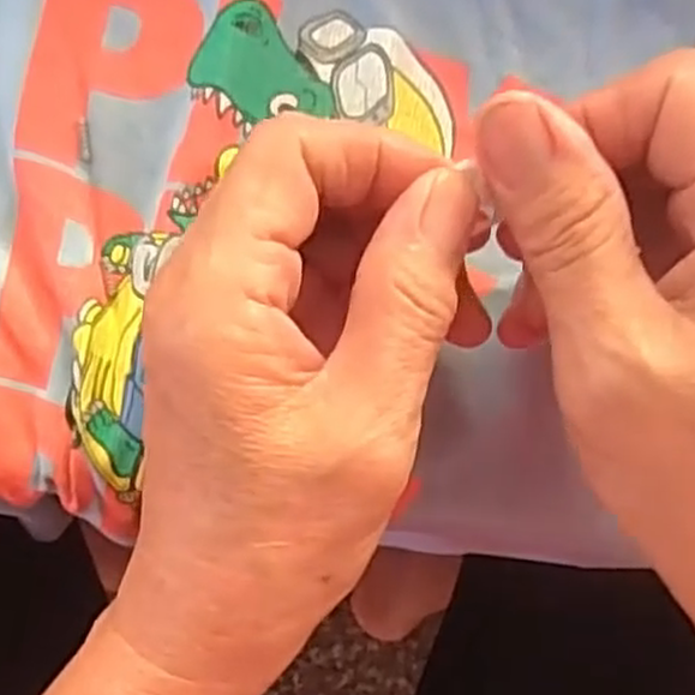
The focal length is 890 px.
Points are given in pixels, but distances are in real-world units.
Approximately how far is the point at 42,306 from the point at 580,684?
0.27m

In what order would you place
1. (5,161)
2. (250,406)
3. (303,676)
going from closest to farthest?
(250,406) → (5,161) → (303,676)

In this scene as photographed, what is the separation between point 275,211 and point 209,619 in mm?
89

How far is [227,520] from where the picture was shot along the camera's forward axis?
18.4 cm

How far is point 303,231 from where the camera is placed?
19.4cm

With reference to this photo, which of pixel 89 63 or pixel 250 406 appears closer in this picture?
pixel 250 406

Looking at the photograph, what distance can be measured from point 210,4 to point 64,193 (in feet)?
0.23

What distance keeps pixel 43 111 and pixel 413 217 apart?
118mm

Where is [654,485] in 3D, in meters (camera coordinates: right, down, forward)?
(0.062, 0.028, 0.182)

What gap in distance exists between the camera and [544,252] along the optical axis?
19.3cm

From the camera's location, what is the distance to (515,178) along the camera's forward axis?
0.20 metres

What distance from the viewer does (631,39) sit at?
277 millimetres

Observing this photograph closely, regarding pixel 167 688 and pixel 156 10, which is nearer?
pixel 167 688

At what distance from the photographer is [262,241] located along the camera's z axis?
7.34 inches

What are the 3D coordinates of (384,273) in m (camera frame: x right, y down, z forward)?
(0.008, -0.016, 0.192)

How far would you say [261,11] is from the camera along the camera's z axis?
10.16 inches

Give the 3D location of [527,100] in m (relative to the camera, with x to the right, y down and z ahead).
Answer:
(0.037, -0.051, 0.191)

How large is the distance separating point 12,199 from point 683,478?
7.34 inches

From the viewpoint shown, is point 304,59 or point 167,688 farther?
point 304,59

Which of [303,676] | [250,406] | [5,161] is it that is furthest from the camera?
[303,676]

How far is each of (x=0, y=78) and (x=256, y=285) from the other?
0.12 m

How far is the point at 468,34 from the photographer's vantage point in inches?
10.71

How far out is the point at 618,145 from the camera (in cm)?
19.6
